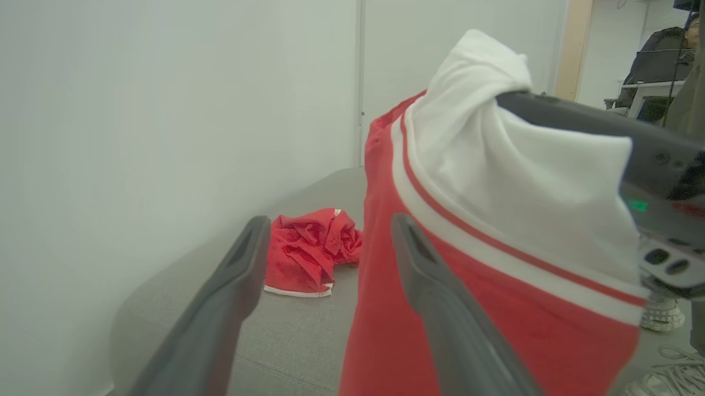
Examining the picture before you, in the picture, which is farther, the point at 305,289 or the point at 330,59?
the point at 330,59

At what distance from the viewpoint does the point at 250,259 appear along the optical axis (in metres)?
0.09

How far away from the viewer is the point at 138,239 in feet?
2.04

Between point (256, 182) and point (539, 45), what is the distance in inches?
55.88

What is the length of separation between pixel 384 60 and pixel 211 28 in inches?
42.52

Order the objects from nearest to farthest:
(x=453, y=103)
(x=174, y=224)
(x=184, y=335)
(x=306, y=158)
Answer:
(x=184, y=335) < (x=453, y=103) < (x=174, y=224) < (x=306, y=158)

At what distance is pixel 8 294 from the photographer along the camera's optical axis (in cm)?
41.6

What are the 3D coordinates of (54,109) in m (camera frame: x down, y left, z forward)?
(-0.146, 0.487, 0.447)

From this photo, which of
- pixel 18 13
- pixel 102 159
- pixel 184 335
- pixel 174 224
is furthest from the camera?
pixel 174 224

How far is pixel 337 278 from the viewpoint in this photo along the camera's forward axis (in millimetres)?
493

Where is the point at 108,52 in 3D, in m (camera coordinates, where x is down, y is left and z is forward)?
(-0.267, 0.444, 0.511)

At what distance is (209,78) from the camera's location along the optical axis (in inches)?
28.96

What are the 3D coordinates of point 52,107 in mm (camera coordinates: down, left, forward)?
(-149, 487, 446)

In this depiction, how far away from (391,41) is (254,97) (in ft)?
3.21

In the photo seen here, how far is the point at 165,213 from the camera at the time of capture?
677 millimetres

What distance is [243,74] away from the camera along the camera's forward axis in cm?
85.4

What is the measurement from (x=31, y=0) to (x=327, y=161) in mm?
1191

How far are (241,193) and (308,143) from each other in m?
0.46

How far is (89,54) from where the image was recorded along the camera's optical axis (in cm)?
48.2

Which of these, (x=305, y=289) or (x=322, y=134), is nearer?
(x=305, y=289)

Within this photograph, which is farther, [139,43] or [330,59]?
[330,59]

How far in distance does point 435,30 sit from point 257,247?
5.673ft

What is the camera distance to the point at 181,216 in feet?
2.37
